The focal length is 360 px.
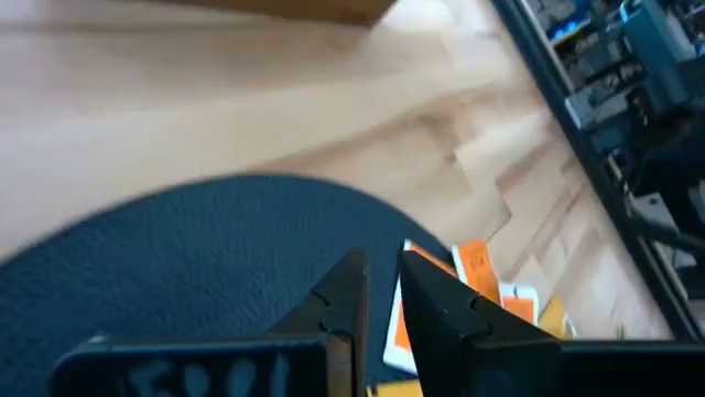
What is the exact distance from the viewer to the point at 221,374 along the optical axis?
1.43 inches

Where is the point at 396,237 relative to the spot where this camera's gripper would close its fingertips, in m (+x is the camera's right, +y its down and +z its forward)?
(0.019, 0.006, 0.144)

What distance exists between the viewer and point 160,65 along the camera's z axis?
0.19m

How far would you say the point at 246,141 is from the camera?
20.8 centimetres

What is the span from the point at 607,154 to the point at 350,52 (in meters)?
0.47

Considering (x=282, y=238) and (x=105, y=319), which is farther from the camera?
(x=282, y=238)

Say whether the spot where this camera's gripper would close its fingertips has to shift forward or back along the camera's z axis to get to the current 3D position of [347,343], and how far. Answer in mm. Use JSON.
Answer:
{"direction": "back", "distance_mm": 53}

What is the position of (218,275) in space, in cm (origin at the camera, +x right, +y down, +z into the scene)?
(-6.6, 3.5, 17.2)

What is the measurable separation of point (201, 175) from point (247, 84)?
0.07 metres

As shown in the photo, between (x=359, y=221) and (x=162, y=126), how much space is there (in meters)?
0.13

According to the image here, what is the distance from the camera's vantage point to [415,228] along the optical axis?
0.883 ft

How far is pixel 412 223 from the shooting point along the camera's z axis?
0.886 ft

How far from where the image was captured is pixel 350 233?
230 mm

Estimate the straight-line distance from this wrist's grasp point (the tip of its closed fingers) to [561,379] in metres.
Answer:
0.07

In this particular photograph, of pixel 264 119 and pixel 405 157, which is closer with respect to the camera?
pixel 264 119

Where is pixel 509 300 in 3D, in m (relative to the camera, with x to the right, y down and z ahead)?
(0.131, 0.084, 0.303)

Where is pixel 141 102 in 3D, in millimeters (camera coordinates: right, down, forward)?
(-108, -50, 179)

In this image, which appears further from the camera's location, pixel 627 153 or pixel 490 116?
pixel 627 153

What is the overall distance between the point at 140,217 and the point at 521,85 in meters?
0.52

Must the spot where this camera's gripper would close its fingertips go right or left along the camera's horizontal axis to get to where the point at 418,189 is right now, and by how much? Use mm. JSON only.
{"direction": "right", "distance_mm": 40}

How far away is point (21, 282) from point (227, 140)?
108 mm

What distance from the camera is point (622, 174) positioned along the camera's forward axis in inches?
22.03

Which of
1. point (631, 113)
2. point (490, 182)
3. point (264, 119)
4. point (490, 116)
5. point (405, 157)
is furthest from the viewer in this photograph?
point (631, 113)

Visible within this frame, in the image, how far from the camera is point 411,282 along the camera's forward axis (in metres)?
0.09

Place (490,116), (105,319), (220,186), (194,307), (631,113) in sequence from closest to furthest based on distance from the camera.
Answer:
1. (105,319)
2. (194,307)
3. (220,186)
4. (490,116)
5. (631,113)

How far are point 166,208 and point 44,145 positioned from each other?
5.3 centimetres

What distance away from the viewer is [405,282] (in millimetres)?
95
